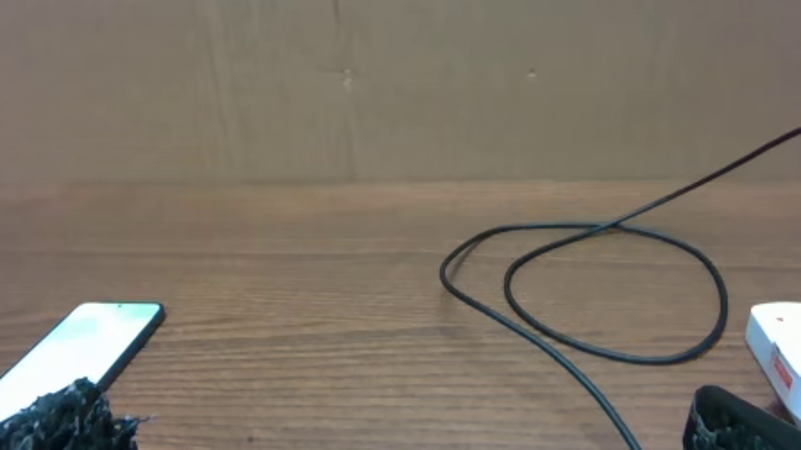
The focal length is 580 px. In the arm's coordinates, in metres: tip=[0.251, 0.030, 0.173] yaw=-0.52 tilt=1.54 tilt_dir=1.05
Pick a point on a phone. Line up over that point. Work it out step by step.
Phone: pixel (95, 340)
Going straight down, the gripper lands: below the picture
Offset right in the picture ≈ -0.237 m
Offset up in the picture ≈ 0.256 m
Picture right, in the arm's axes = (cos(yaw), sin(yaw)) = (cos(-0.52), sin(-0.52)) = (0.868, -0.497)
Picture up, in the arm's axes = (-sin(yaw), cos(yaw)) = (0.497, 0.868)
Move = offset right × picture right + offset up × picture up = -0.237 × (0.868, -0.497) + 0.256 × (0.497, 0.868) = (-0.078, 0.340) m
New position = tip + move = (0.251, 0.030) + (-0.078, 0.340) = (0.173, 0.370) m
Distance to move = √((-0.078)² + 0.340²) = 0.349 m
Lined up already (within 0.02 m)? 0.349 ≥ 0.02, so no
